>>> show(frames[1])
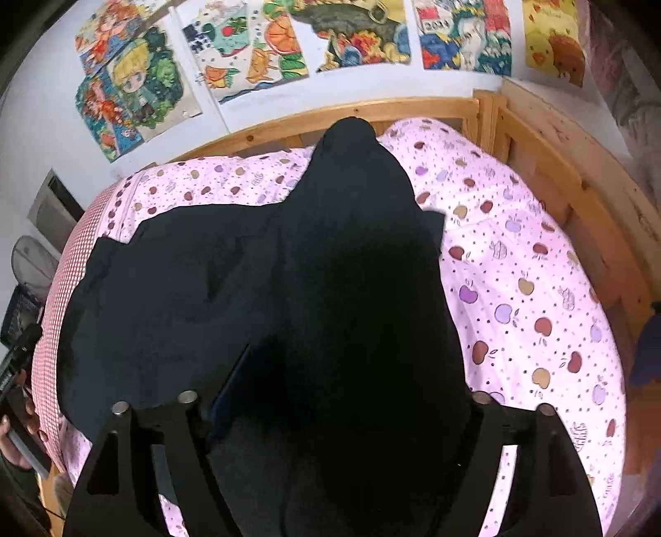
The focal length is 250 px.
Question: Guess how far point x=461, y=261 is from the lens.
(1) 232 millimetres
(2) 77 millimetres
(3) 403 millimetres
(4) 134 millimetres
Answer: 1

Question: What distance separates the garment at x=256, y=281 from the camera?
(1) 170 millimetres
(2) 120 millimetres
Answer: 1

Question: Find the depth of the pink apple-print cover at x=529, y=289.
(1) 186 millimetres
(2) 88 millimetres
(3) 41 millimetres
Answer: 1

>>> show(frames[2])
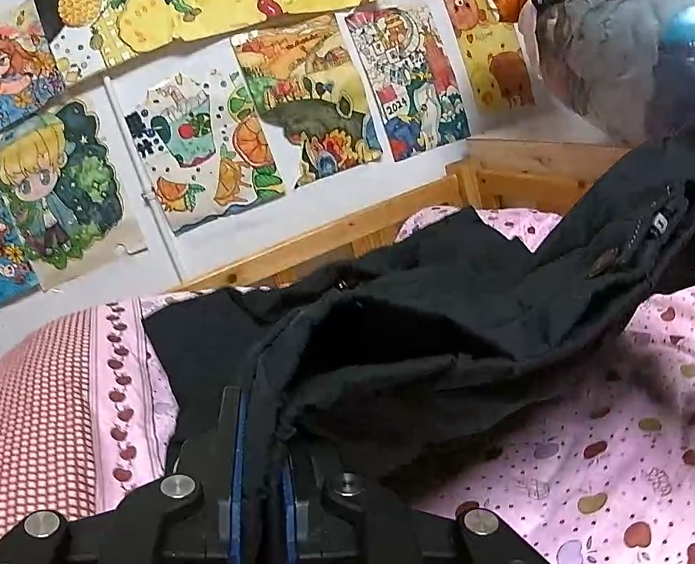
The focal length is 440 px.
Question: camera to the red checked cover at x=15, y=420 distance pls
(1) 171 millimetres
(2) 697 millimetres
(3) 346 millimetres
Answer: 3

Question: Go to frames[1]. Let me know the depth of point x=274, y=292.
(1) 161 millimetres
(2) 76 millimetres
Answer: 1

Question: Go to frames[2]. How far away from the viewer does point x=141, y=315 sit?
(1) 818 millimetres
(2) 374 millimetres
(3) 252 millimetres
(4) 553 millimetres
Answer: 4

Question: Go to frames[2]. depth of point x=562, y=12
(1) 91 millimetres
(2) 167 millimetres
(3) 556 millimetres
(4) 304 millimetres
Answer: 3

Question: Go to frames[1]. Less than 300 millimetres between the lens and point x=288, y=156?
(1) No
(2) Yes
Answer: 1

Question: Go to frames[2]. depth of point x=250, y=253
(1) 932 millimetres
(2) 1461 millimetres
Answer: 1

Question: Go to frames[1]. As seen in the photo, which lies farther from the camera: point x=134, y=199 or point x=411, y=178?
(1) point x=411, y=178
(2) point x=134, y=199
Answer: 2

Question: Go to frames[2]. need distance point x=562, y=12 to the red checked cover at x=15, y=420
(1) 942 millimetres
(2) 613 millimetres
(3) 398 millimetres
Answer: 1

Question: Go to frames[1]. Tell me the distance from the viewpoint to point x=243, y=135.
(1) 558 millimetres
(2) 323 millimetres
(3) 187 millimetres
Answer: 1

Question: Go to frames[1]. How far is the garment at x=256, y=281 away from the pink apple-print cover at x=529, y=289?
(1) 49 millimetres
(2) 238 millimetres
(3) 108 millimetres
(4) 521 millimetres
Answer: 2

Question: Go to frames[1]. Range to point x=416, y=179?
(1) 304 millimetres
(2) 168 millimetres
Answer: 1

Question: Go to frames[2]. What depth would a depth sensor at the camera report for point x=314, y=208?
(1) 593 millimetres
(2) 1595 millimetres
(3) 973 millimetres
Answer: 3

